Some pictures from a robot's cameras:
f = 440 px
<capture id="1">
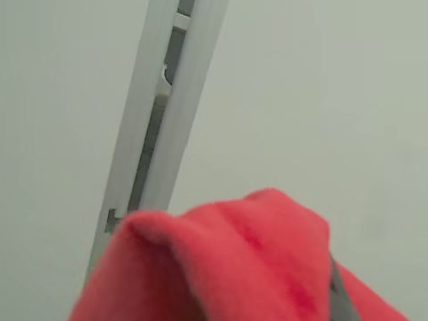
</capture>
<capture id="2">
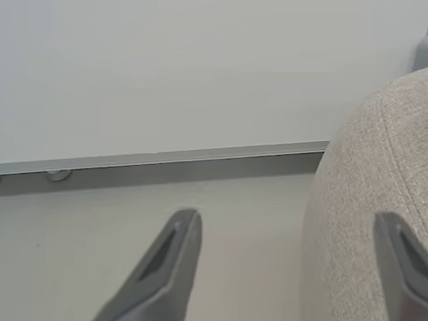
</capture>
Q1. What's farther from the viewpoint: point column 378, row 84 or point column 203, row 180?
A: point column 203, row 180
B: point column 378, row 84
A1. A

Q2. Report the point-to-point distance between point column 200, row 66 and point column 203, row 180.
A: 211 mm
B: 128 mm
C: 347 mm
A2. A

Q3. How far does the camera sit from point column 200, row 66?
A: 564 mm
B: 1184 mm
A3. A

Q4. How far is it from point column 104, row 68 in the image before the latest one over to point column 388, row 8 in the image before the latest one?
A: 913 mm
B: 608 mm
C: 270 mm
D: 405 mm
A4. D

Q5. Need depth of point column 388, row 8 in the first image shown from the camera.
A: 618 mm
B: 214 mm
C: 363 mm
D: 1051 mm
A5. A

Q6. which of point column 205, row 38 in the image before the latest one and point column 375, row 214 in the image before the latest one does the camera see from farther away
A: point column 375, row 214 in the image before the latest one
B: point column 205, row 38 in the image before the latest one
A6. A

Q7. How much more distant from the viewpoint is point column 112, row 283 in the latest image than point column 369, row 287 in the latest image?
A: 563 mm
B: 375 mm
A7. B

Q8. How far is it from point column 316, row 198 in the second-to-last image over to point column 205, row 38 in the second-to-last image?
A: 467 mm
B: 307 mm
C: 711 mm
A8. B

